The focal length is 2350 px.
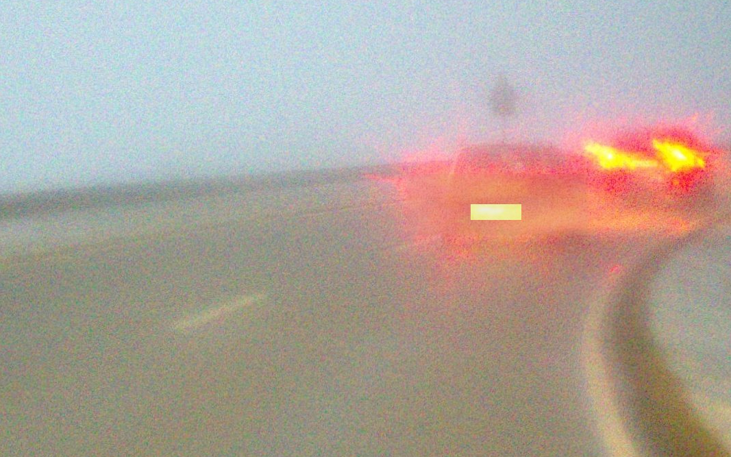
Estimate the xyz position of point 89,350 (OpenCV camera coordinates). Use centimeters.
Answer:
(-196, 86, 1662)

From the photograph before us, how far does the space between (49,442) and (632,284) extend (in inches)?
520

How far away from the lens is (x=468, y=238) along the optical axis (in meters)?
30.0

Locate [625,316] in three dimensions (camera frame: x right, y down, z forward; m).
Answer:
(2.23, 0.75, 20.21)

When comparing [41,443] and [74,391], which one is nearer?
[41,443]

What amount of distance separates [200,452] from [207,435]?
0.50m

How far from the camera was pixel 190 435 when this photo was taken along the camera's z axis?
12.1 m

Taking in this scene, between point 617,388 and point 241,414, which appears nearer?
point 241,414

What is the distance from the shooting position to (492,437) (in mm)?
12257

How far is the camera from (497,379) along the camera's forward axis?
1506cm

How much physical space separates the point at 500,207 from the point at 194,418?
1719cm

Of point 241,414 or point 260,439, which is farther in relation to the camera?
point 241,414

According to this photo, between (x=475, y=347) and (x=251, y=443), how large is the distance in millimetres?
5684

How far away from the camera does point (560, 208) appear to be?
29.8 m

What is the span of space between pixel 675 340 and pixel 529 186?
12.0 meters

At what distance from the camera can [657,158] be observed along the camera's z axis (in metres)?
42.2

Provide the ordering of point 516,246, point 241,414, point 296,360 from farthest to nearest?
point 516,246 > point 296,360 > point 241,414

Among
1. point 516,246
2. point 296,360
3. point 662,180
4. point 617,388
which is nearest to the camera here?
point 617,388

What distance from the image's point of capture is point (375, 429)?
1233 cm

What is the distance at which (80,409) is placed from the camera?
13293 millimetres

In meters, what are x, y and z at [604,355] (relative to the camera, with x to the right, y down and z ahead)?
(1.70, 0.90, 16.78)

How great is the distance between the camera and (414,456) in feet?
37.8

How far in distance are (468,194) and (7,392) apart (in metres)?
16.6
